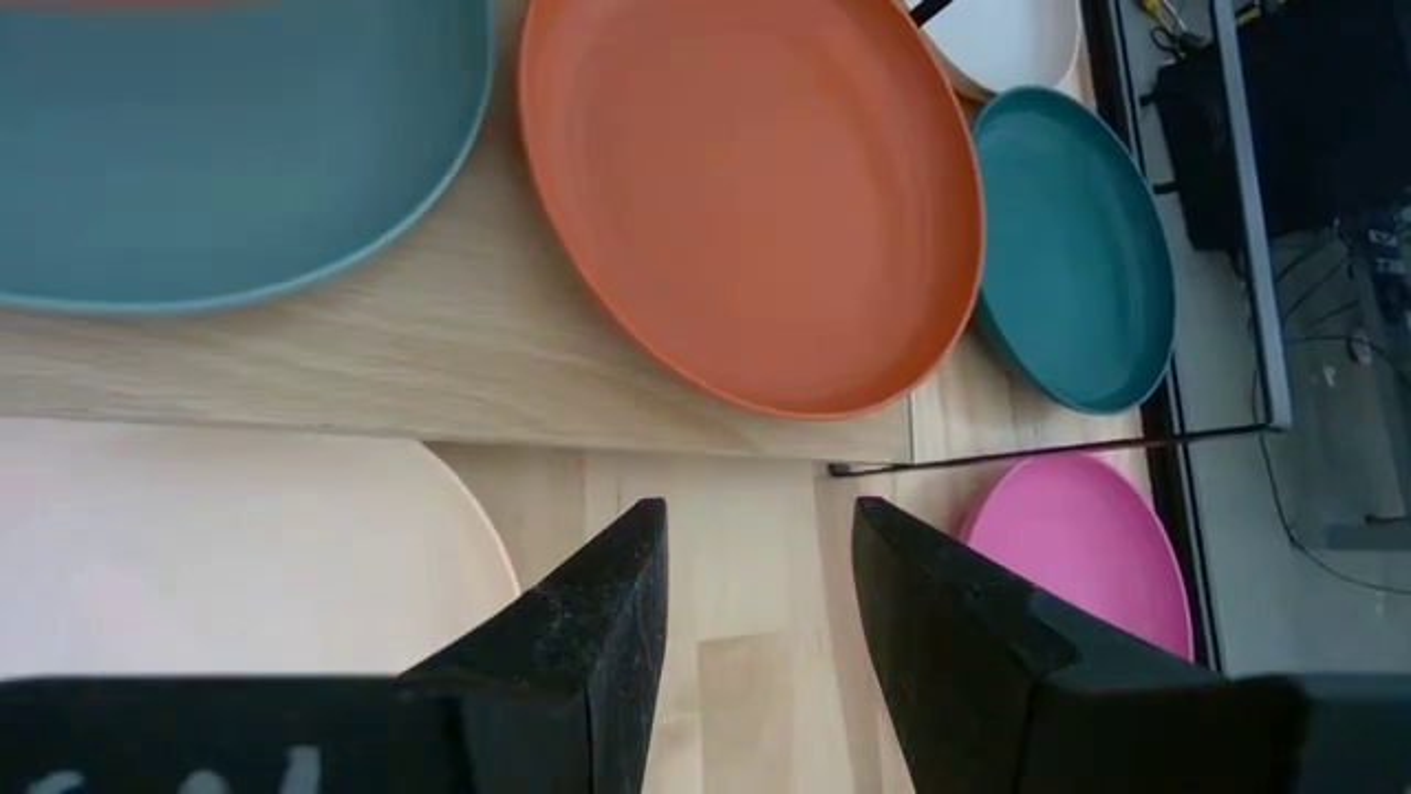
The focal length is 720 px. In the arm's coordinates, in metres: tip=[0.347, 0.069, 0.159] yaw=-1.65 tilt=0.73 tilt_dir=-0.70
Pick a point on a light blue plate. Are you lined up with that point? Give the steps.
Light blue plate: at (237, 140)
Spot straight below the gripper: (512, 542)
Error right in the picture ≈ -0.095 m
Error up in the picture ≈ 0.109 m
Picture right, in the arm's axes = (cos(yaw), sin(yaw)) = (cos(-1.65), sin(-1.65)) = (-0.079, -0.997)
Picture up, in the arm's axes = (-sin(yaw), cos(yaw)) = (0.997, -0.079)
Move = error right × picture right + error up × picture up = -0.095 × (-0.079, -0.997) + 0.109 × (0.997, -0.079) = (0.116, 0.086) m
New position = tip + move = (0.347, 0.069) + (0.116, 0.086) = (0.463, 0.155) m
Distance to move = √(0.116² + 0.086²) = 0.144 m
Lined up (within 0.02 m)? 0.144 ≥ 0.02, so no
